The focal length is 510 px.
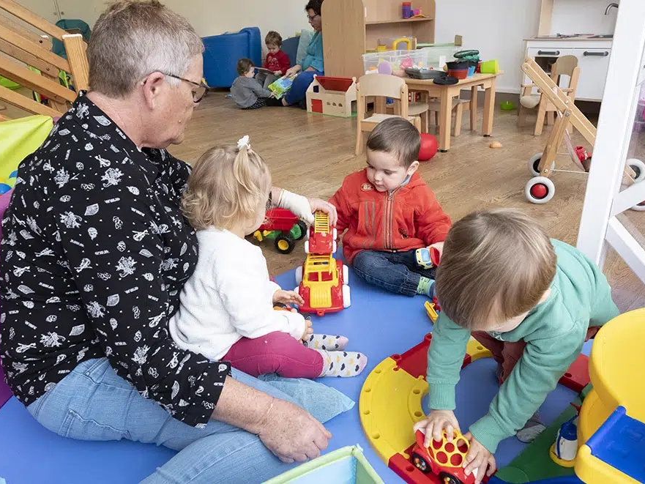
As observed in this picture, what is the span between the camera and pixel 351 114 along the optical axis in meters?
4.41

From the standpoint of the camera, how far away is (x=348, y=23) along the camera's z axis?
4242mm

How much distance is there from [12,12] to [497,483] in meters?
2.70

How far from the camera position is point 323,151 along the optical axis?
3314mm

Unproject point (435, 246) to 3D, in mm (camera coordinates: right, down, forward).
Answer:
(344, 13, 1536)

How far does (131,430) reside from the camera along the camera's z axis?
3.14 ft

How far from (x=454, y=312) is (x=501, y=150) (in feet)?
8.73

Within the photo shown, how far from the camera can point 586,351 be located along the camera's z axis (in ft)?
4.02

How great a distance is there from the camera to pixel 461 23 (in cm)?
444

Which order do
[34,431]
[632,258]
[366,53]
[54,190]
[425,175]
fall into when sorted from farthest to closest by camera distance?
[366,53]
[425,175]
[632,258]
[34,431]
[54,190]

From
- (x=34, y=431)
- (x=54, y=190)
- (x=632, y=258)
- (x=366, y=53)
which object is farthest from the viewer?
(x=366, y=53)

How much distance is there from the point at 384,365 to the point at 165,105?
2.50ft

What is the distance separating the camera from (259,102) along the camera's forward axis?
507 cm

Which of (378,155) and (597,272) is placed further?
(378,155)

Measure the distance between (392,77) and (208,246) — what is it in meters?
2.29

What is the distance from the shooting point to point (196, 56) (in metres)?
0.89

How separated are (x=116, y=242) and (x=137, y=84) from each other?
259 millimetres

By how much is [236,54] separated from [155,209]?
5336mm

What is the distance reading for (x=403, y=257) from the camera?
5.28ft

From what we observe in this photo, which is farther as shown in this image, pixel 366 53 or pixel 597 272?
pixel 366 53

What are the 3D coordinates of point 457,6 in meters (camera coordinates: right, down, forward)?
(1.19, -2.08, 4.43)

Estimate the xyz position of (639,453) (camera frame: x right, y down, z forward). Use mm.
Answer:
(390, 260, 612)

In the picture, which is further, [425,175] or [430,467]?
[425,175]
